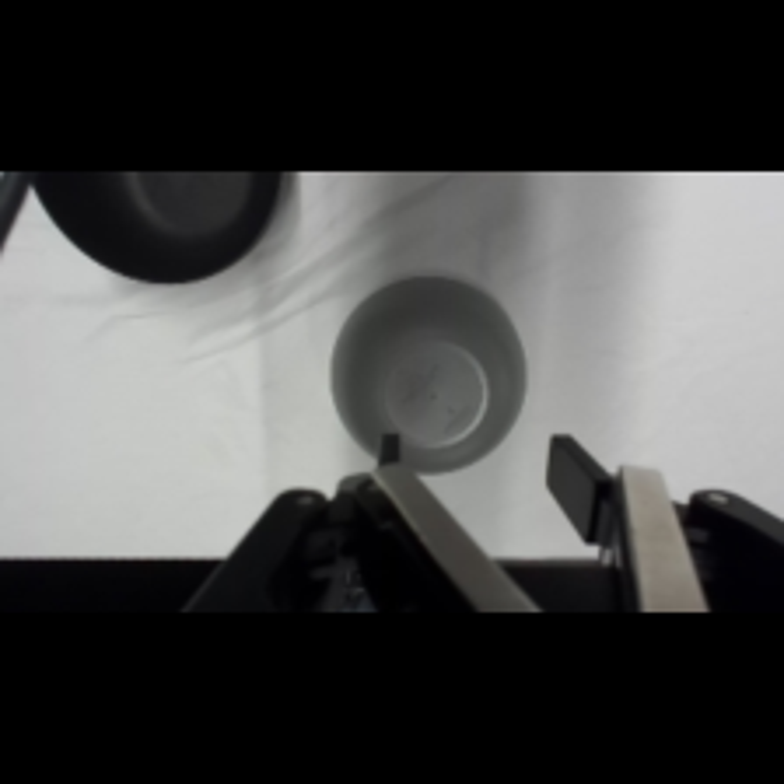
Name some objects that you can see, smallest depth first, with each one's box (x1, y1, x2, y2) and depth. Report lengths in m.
1. gray bowl: [332, 276, 525, 472]; 0.336 m
2. black pan: [35, 172, 280, 284]; 0.343 m

